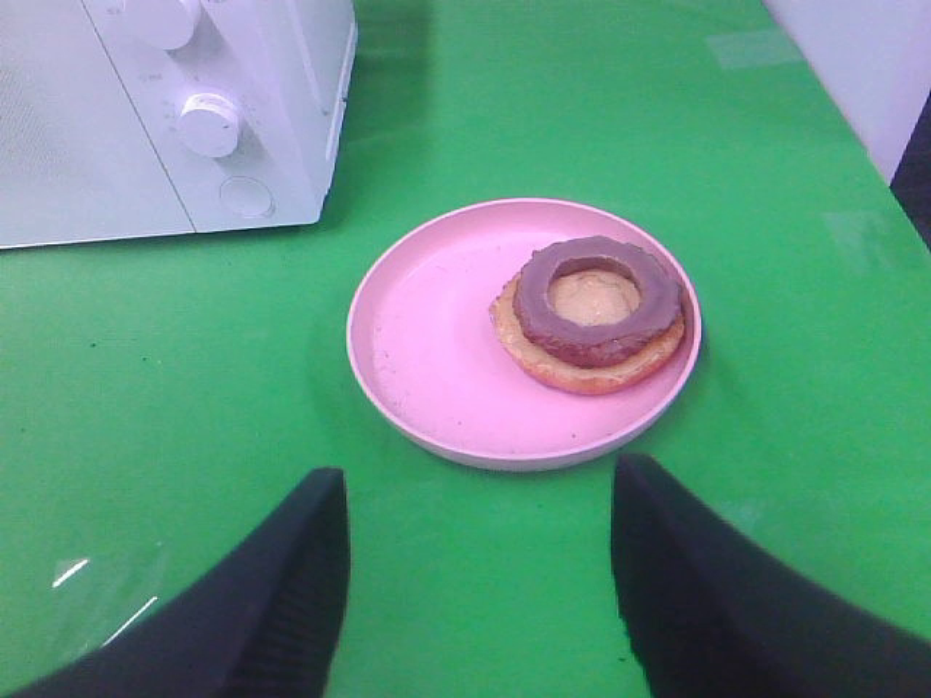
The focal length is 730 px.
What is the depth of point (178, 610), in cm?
7.6
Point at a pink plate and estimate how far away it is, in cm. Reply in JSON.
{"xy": [431, 364], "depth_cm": 45.4}
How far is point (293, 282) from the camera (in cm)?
52.0
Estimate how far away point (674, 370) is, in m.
0.425
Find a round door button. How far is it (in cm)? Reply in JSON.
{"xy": [163, 22], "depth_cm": 39.3}
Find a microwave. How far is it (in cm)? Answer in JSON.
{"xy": [160, 117], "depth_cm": 45.3}
